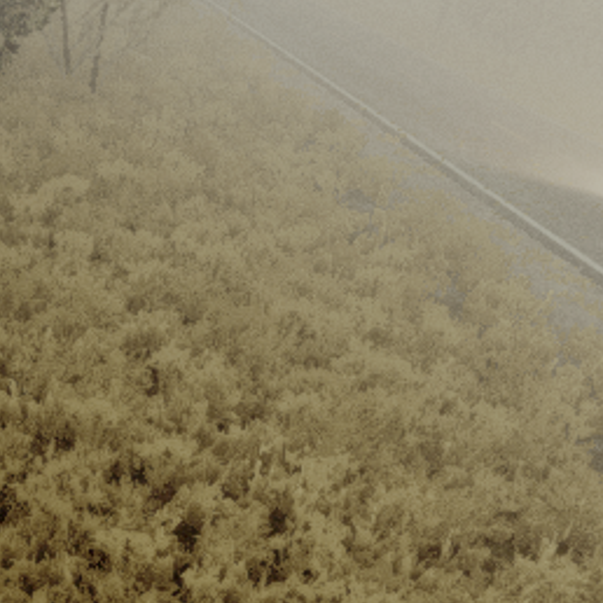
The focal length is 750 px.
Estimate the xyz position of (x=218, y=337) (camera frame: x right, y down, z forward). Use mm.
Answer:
(-887, 398, 7702)

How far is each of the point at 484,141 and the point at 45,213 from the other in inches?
489

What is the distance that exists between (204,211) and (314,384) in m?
3.77

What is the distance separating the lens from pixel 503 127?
70.1ft

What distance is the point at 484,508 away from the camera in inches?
253

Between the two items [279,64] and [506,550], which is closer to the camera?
[506,550]

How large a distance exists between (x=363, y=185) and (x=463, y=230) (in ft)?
7.69

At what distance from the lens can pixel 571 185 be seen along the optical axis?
17.5m

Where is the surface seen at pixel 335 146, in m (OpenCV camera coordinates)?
(0.46, -2.84, 15.48)

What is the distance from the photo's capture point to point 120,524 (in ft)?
15.1

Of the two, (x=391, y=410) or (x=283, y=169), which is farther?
(x=283, y=169)

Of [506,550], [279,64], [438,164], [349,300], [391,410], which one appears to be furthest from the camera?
[279,64]

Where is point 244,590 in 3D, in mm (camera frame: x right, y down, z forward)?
(-382, 1934, 4803)

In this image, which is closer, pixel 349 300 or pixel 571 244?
pixel 349 300

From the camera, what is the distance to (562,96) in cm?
2843

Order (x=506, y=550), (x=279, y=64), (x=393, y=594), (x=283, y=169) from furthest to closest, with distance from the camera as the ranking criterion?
1. (x=279, y=64)
2. (x=283, y=169)
3. (x=506, y=550)
4. (x=393, y=594)

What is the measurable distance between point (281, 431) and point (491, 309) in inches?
180

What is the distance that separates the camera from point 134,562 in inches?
182

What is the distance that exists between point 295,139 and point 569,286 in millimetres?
5659

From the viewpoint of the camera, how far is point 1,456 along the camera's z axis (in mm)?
5314

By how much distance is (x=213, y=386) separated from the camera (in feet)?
22.1

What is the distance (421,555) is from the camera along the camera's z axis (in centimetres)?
626

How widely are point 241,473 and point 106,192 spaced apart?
5.17 m
